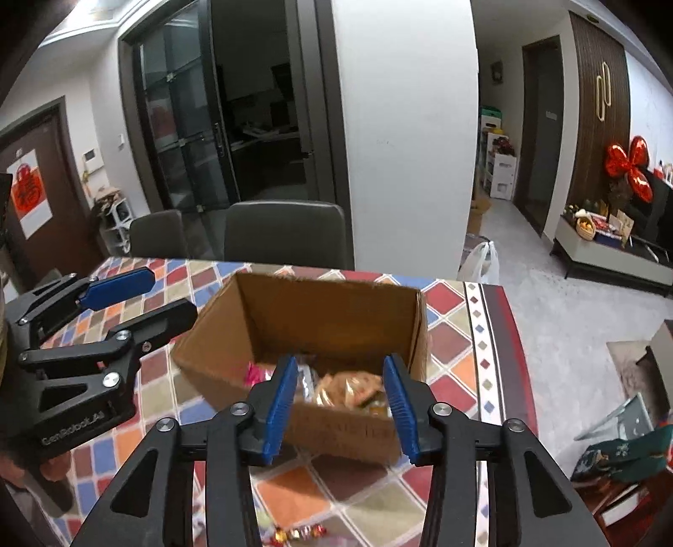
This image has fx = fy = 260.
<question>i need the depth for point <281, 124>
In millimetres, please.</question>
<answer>2937 millimetres</answer>
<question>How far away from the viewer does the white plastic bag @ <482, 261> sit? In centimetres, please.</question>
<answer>125.7 centimetres</answer>
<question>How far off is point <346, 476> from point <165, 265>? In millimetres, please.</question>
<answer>737 millimetres</answer>
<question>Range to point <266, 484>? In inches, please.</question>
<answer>9.3 inches</answer>
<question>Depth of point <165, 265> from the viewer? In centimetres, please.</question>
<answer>65.5 centimetres</answer>
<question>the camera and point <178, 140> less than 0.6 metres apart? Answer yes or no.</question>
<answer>no</answer>
